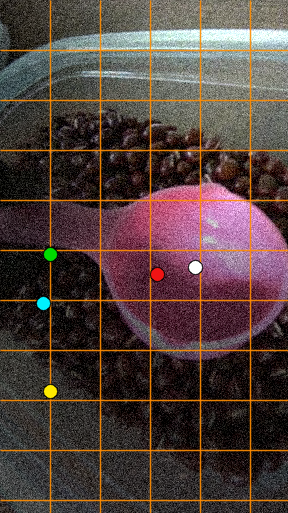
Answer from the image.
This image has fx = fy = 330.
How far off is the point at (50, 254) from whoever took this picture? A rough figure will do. 5 in
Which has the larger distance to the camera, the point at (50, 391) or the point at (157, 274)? the point at (50, 391)
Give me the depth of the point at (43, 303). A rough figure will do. 4 in
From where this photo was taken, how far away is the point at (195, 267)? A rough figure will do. 4 in
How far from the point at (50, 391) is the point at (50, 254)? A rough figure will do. 3 in
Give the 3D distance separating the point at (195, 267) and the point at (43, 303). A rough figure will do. 2 in
